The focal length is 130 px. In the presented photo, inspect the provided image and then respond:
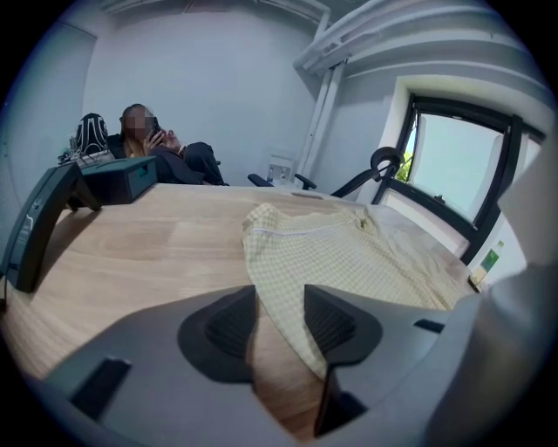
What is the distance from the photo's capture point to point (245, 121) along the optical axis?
1.275 meters

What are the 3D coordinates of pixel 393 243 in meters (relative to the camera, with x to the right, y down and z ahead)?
(0.272, 0.050, 0.252)

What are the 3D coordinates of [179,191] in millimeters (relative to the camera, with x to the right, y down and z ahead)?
(-224, -69, 248)

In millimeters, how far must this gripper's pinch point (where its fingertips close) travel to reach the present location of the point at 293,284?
24

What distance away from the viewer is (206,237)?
157 mm

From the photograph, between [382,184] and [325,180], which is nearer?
[382,184]

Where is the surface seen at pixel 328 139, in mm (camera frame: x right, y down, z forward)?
(582, -990, 1359)

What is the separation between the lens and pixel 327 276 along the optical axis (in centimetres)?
14.3

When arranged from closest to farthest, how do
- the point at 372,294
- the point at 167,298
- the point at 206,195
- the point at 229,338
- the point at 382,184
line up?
the point at 229,338, the point at 167,298, the point at 372,294, the point at 206,195, the point at 382,184

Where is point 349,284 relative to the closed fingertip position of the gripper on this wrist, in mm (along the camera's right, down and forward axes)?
(75, 20, 27)

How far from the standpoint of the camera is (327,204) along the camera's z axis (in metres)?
0.376

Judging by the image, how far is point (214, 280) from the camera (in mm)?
111

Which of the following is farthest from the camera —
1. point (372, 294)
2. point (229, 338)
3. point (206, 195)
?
point (206, 195)

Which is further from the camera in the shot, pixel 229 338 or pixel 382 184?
pixel 382 184

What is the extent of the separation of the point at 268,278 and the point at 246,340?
6.0 cm

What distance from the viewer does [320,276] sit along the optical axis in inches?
5.55

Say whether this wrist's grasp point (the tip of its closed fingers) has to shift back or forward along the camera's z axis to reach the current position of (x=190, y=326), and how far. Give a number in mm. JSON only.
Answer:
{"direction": "back", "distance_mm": 67}

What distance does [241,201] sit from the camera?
10.64 inches

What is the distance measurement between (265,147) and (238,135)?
1.180 ft

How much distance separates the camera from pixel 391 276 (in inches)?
5.95

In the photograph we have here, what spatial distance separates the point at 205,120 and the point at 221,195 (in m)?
1.537

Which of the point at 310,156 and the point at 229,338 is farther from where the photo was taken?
the point at 310,156

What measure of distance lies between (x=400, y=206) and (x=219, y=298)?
1391 millimetres

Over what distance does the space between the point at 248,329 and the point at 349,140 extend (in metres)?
1.496

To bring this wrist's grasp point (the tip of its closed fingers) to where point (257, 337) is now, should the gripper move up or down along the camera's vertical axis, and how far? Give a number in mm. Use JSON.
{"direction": "down", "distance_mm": 33}

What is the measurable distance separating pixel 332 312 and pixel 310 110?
2.047 meters

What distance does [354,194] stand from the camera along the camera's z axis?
3.414ft
